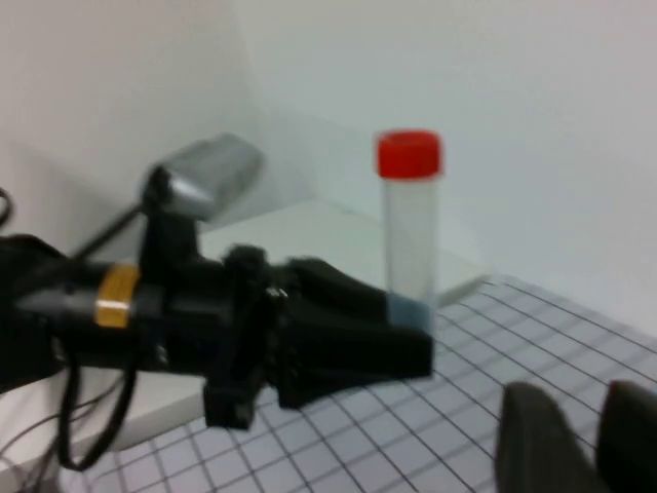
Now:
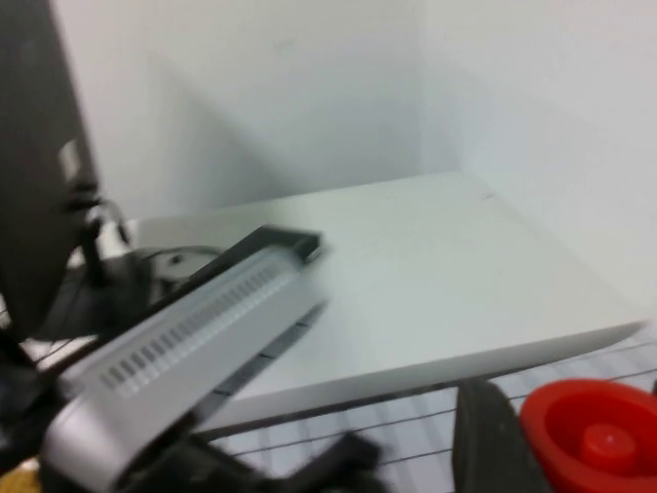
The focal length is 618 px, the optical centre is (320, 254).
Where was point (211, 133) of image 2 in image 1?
[83, 190]
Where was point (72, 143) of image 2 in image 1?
out of view
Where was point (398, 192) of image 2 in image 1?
[269, 215]
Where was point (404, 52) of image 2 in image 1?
[250, 98]
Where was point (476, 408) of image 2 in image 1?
on the gripper
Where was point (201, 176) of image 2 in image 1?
[78, 233]
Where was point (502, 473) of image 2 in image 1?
on the gripper
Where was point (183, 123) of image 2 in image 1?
[53, 186]
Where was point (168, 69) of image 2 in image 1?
[33, 136]
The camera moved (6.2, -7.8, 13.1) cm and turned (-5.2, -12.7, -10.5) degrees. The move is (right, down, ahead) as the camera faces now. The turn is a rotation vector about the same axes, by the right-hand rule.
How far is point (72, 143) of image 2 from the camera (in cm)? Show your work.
In image 1: out of view, so can't triangulate
Estimated depth ≈ 94.0 cm
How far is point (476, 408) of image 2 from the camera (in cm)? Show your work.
In image 1: it moves with the camera, so can't triangulate
Estimated depth ≈ 9.8 cm
